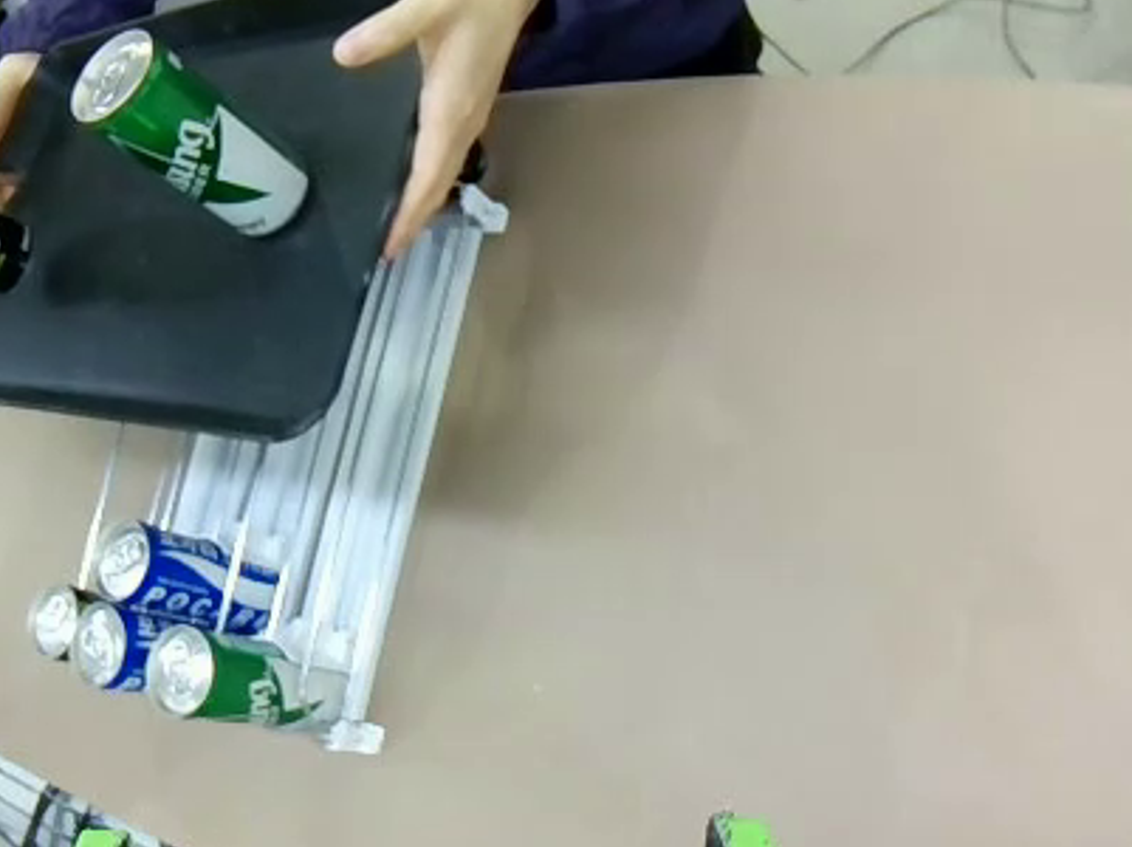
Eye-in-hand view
the green can at (213,679) distance from viewpoint (centimeters):
54.8
proximity winner the rack at (320,503) vs the Pepsi can at (114,636):
Pepsi can
the green can at (213,679) - width (centimeters):
4.7
